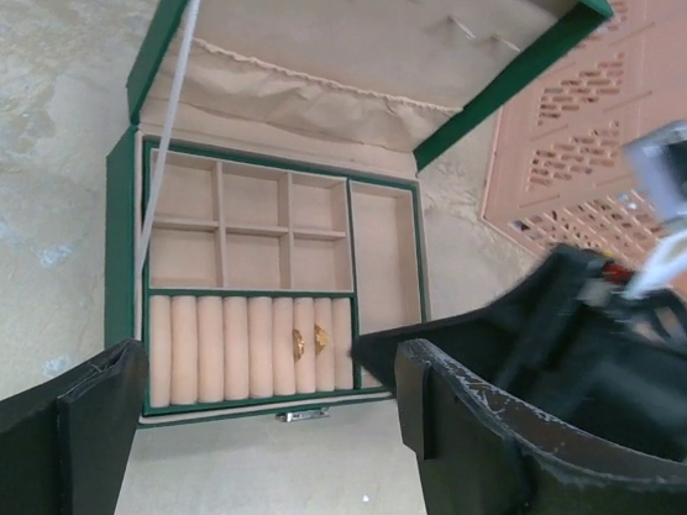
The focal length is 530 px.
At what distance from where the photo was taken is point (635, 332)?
21.4 cm

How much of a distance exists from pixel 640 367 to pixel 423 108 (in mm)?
230

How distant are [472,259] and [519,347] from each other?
0.339 m

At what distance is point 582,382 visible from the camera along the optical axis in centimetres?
20.2

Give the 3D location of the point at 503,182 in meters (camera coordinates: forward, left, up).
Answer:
(0.563, -0.164, 0.078)

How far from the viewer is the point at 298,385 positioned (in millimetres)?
339

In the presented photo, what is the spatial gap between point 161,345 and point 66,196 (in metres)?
0.118

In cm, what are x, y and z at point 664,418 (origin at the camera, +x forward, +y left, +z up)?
(19.5, -11.4, -5.7)

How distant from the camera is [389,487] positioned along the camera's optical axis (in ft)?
1.432

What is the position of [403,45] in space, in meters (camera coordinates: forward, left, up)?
(0.317, -0.035, 0.126)

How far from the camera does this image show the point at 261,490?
0.368 meters

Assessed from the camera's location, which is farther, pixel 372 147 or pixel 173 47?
pixel 372 147

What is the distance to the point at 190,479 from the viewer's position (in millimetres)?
340

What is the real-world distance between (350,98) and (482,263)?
0.273m

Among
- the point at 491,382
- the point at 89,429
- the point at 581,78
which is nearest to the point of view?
the point at 89,429

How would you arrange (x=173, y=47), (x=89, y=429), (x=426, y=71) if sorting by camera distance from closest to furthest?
1. (x=89, y=429)
2. (x=173, y=47)
3. (x=426, y=71)

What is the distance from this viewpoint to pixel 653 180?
8.14 inches

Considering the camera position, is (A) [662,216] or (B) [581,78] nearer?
(A) [662,216]

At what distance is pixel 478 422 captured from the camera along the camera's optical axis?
92mm

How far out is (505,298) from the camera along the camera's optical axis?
0.726 feet

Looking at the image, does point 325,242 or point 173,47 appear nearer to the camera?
point 173,47

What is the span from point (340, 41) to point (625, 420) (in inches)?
9.21

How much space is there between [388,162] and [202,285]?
17.7 cm
